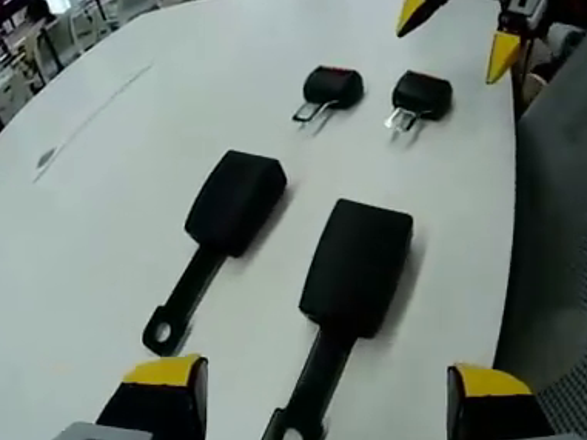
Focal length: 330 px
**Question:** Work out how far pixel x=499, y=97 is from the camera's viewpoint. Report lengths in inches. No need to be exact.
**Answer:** 11 inches

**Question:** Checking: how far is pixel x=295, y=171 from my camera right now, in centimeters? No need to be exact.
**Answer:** 26 centimeters

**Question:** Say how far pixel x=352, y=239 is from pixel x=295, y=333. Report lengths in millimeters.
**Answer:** 66 millimeters

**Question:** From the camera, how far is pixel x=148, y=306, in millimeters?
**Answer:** 217 millimeters

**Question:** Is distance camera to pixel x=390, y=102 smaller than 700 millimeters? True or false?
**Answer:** true

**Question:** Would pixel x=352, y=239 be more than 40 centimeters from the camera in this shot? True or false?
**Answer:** false

